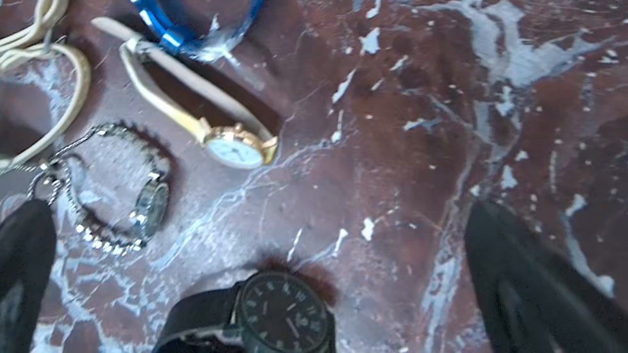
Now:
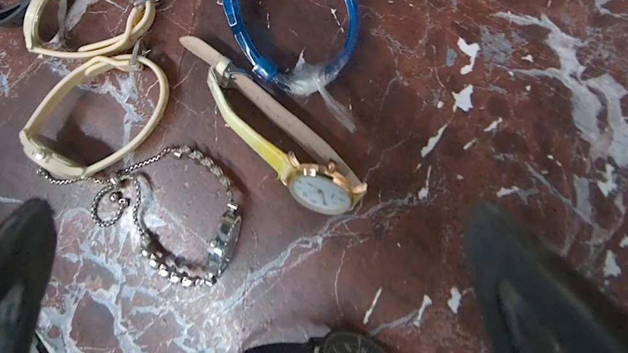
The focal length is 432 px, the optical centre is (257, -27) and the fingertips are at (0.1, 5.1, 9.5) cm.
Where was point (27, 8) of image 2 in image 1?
out of view
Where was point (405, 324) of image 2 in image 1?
[324, 256]
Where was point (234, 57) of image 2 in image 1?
[146, 31]
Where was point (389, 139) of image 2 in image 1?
[302, 90]
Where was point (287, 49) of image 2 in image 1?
[201, 16]
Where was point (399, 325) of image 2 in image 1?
[319, 258]
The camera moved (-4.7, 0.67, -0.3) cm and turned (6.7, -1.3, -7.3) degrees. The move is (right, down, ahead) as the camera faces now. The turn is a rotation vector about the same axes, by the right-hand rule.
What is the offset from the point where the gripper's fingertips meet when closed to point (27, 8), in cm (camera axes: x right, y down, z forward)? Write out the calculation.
Match in image 1: out of view, so can't triangulate
Depth ≈ 24.9 cm
Right of the camera = (x - centre x) * depth / focal length = (27 - 257) * 24.9 / 432 = -13.3 cm
Down from the camera = (y - centre y) * depth / focal length = (8 - (-27)) * 24.9 / 432 = 2.0 cm
Offset = (right, down, depth) - fingertips = (-13.3, 2.0, 24.9) - (0.1, 5.1, 9.5) = (-13.4, -3.1, 15.4) cm
If I closed now, would that point be between the fingertips? no
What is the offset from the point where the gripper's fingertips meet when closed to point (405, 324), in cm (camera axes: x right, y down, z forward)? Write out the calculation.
Match in image 1: (324, 256)
Lens distortion: small
Corrected for the turn = (324, 256) rotated by (-6.7, 1.3, 7.3) degrees = (297, 343)
Disparity in x = 297 - 405 = -108 px
Pixels from centre = 297 - 257 = 40 px
Depth = (focal length * move right - pixels from centre * move ahead) / disparity = (432 * (-4.7) - 40 * (-0.3)) / (-108) = (-2030.4 - (-12)) / (-108) = -2018.4 / (-108) = 18.7 cm
Right of the camera ≈ 6.4 cm
Down from the camera ≈ 14.2 cm
Offset = (right, down, depth) - fingertips = (6.4, 14.2, 18.7) - (0.1, 5.1, 9.5) = (6.3, 9.1, 9.2) cm
If I closed now, would that point be between the fingertips? no
